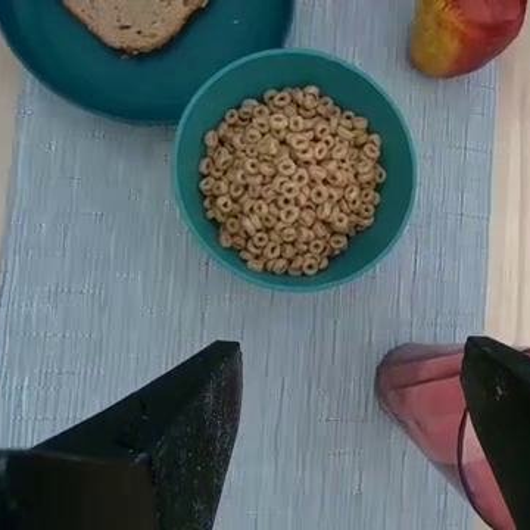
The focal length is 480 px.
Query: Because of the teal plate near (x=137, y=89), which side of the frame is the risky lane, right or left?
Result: Left
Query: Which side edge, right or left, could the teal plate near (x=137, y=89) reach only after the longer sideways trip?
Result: Right
